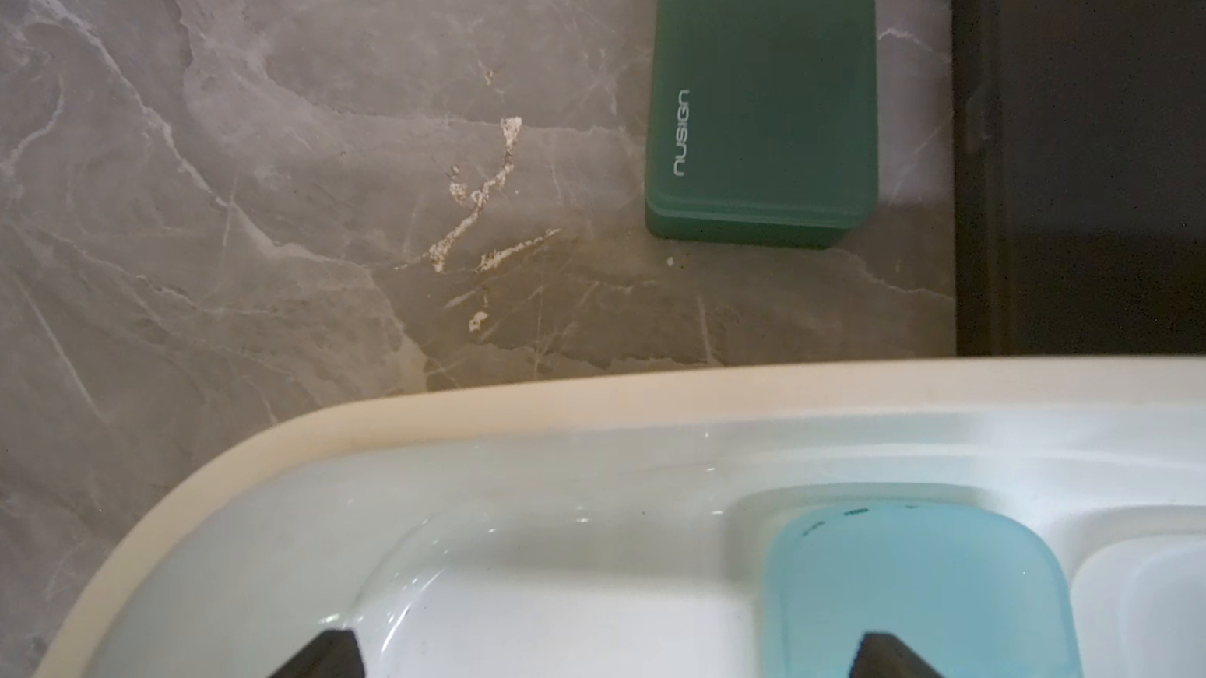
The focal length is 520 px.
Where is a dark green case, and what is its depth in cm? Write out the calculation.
Pixel: (761, 142)
Edge pixels: (652, 80), (875, 80)
Size in pixels = 875 - 652 = 223 px
Real size ≈ 6.9 cm
Distance from the camera = focal length * real size / size in pixels = 520 * 6.9 / 223 = 16.1 cm
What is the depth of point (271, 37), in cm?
20.2
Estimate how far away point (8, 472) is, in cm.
17.4
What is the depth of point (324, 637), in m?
0.092
